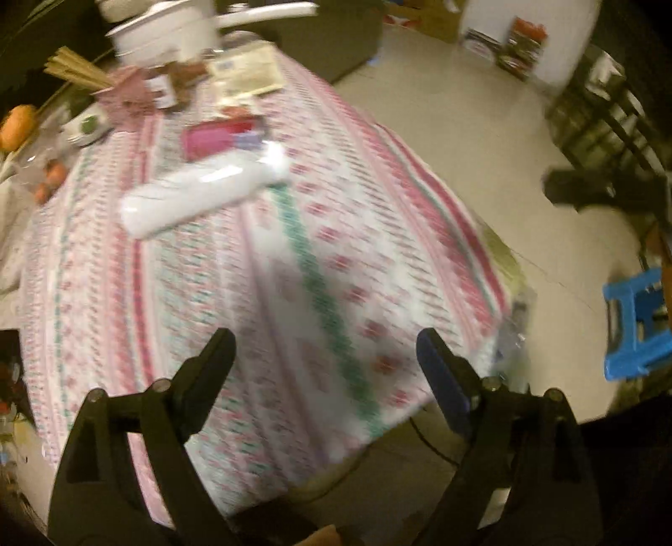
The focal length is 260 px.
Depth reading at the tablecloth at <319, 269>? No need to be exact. 20 centimetres
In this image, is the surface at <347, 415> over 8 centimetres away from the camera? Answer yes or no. yes
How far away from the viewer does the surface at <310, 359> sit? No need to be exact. 17 centimetres
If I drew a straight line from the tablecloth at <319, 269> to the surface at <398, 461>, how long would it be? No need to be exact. 46 centimetres
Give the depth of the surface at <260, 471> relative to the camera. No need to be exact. 13 centimetres
